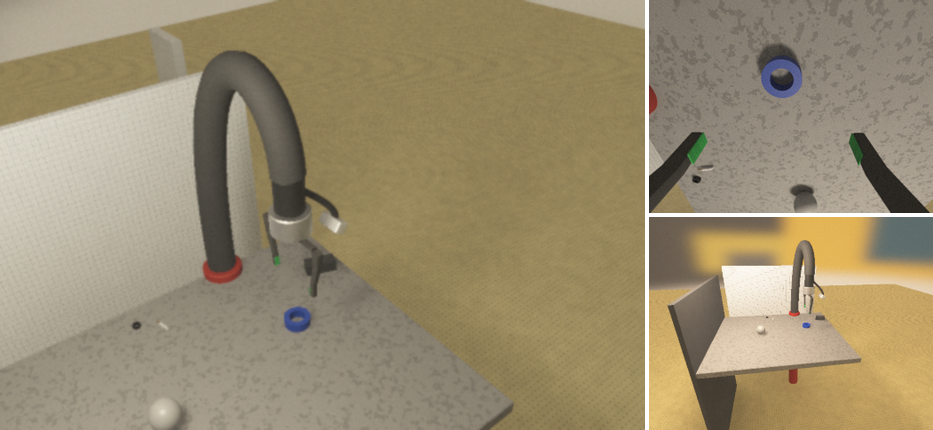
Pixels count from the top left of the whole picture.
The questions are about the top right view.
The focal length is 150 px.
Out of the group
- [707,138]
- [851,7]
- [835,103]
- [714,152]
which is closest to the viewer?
[851,7]

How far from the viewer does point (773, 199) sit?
41.2 cm

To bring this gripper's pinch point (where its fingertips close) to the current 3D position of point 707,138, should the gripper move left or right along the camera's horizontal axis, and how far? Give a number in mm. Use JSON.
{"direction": "left", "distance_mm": 148}

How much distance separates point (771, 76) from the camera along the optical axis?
0.720 feet

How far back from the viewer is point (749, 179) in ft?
1.187

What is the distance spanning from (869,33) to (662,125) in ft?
1.177

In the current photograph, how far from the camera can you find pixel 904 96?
9.20 inches

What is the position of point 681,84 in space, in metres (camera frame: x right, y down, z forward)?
(-0.164, -0.033, 0.230)

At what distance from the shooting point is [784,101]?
0.797ft

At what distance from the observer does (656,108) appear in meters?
0.255

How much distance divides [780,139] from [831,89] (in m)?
0.134

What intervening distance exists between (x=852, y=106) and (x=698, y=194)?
442 millimetres

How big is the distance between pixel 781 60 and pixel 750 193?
36.3cm

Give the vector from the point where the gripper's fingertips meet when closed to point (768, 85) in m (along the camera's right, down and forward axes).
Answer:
(-0.020, -0.051, 0.091)

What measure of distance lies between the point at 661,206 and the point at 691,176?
2.498m

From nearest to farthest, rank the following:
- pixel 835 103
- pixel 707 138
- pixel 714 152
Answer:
pixel 835 103
pixel 707 138
pixel 714 152

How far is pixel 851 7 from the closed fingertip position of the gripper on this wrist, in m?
0.166

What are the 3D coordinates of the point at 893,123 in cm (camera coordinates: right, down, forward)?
(17.5, 2.9, 26.2)

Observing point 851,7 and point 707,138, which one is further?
point 707,138

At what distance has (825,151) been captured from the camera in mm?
304

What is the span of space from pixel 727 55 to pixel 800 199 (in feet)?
1.104

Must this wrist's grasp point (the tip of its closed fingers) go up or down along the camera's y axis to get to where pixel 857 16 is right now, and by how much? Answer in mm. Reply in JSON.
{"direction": "up", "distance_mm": 128}

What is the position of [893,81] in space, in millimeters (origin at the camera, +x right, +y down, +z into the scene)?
(148, -36, 220)

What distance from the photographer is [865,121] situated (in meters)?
0.261

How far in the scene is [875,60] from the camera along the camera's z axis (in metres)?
0.205

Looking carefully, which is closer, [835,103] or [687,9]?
[687,9]

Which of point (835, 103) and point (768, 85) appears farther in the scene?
point (835, 103)
